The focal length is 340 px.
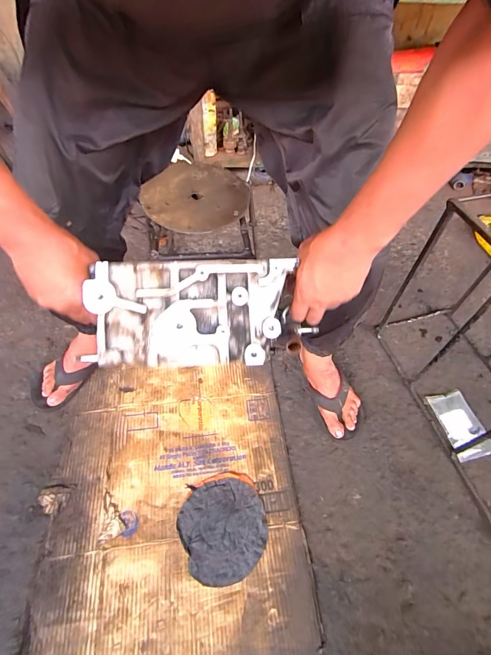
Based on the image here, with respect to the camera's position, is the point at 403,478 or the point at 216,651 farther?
the point at 403,478

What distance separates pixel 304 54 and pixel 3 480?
2.873 feet

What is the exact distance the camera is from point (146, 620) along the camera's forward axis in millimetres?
567

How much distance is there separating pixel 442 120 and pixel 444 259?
99.9 centimetres

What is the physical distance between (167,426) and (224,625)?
0.361 metres

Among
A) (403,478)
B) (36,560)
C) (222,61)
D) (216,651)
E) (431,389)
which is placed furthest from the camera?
(431,389)

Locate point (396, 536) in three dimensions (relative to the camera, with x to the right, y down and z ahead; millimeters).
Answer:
(295, 408, 666)

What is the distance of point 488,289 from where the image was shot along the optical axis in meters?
1.059

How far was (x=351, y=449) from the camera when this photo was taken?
0.753 m

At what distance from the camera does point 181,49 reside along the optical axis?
41.0cm

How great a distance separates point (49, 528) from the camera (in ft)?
2.102

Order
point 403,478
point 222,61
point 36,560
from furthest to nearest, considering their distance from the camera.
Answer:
point 403,478, point 36,560, point 222,61

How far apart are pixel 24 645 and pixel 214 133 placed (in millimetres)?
1262

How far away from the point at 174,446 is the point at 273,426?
8.79 inches

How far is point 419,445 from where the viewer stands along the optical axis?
0.768m

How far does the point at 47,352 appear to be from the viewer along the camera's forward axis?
86.4cm

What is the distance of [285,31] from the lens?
1.244ft

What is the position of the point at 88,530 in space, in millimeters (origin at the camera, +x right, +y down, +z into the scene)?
(-296, 381, 642)

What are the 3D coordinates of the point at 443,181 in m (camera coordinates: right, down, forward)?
(0.170, -0.126, 0.293)

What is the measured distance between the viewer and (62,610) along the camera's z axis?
1.863 ft

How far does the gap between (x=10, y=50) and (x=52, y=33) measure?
1.350 m

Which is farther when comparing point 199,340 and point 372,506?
point 372,506
